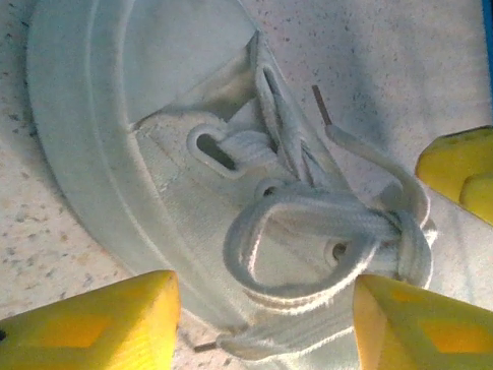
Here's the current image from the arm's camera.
Which way must you shift to be aligned with the shoe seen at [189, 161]: left or right? Answer in JSON. -> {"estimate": "left"}
Is the shoe still farther away than 80 mm along the line the tool tip is pointing? Answer in JSON. -> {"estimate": false}
